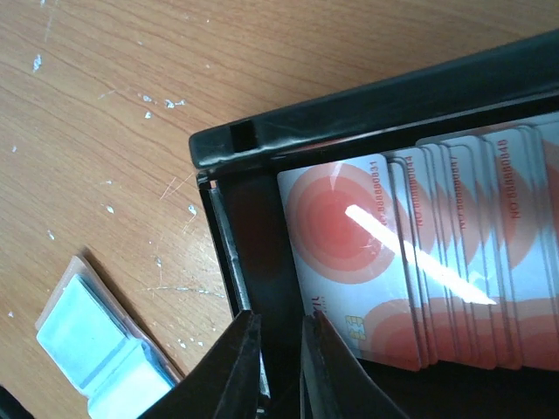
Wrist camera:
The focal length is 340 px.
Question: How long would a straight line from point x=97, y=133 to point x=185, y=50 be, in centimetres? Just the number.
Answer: 8.4

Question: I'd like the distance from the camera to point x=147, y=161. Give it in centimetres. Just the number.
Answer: 20.2

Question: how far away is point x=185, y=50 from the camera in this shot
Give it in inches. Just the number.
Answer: 6.9

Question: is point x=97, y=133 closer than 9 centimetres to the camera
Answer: no

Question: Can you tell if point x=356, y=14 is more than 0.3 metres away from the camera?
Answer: no

